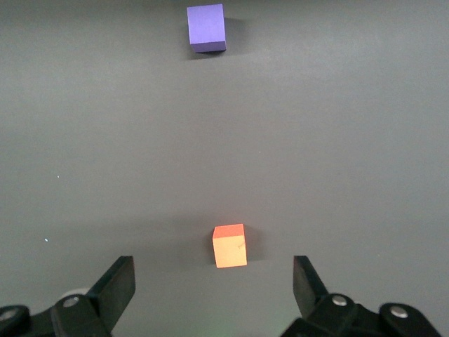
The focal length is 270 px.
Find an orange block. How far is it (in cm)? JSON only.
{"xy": [229, 246], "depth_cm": 52.5}
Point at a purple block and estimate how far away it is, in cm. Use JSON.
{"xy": [206, 27], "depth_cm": 45.9}
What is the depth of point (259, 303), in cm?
61.1
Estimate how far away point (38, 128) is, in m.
0.560
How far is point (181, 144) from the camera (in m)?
0.554
